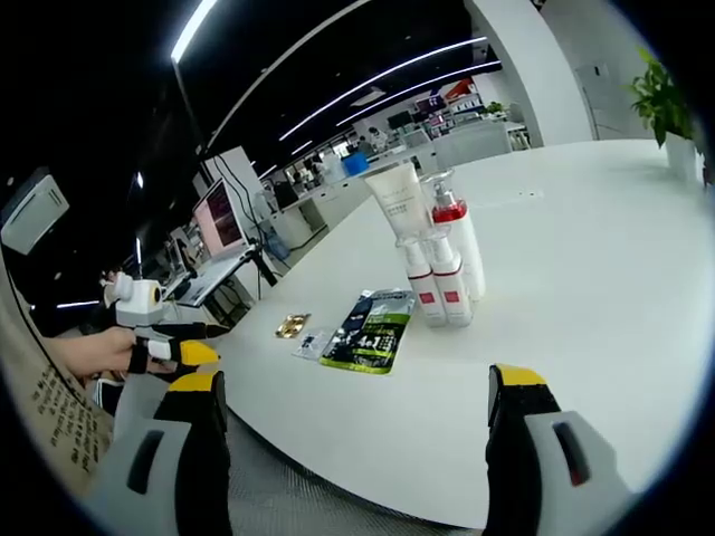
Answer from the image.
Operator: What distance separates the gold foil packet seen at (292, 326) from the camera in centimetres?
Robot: 43.6
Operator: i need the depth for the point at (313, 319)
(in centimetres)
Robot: 42.3
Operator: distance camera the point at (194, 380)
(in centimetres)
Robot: 7.8
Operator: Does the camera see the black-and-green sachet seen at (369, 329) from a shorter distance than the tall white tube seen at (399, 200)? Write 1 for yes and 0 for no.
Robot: 0
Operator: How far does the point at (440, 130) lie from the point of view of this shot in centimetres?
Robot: 396.8
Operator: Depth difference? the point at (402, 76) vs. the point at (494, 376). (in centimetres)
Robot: 384.8
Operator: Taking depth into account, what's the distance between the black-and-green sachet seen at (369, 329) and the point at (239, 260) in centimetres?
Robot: 47.0
